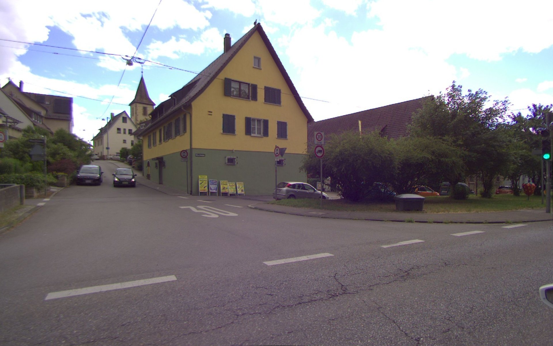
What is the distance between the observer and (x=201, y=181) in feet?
69.0

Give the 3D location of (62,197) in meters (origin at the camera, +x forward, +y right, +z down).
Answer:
(15.87, -12.07, 1.22)

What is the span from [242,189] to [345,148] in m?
11.7

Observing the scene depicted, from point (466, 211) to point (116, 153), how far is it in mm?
69438

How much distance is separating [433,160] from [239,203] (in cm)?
1082

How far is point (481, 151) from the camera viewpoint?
57.9 feet

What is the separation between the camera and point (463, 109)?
737 inches

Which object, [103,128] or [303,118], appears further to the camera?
[103,128]

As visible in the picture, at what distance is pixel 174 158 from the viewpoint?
24.3 metres

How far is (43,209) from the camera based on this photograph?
37.9 ft

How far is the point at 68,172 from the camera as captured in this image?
23.6m

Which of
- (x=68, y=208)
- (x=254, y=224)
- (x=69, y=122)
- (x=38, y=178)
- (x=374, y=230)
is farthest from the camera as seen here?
(x=69, y=122)

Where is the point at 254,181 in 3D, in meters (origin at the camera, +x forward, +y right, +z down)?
(23.83, -2.06, 0.50)

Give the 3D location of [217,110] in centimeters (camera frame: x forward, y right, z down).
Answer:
(2197, -475, -479)

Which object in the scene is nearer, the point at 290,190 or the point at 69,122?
the point at 290,190

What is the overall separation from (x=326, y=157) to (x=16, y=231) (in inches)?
472

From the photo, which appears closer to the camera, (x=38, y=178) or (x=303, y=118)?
(x=38, y=178)

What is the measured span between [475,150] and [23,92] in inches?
2482

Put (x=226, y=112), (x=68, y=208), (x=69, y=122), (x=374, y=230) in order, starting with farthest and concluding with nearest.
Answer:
(x=69, y=122), (x=226, y=112), (x=68, y=208), (x=374, y=230)

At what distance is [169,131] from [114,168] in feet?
67.6

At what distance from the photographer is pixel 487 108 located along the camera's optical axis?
18166 millimetres

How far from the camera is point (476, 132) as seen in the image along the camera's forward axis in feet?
60.1

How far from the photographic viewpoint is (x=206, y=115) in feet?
70.2
